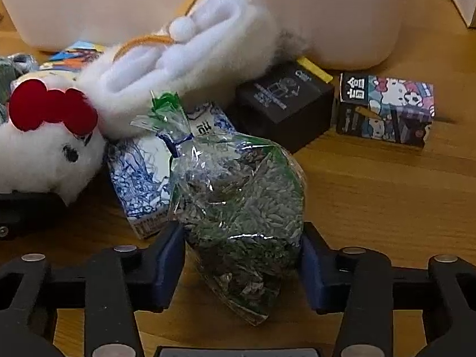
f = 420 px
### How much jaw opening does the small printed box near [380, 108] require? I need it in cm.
approximately 3.3cm

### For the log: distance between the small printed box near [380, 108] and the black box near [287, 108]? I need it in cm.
approximately 4.9cm

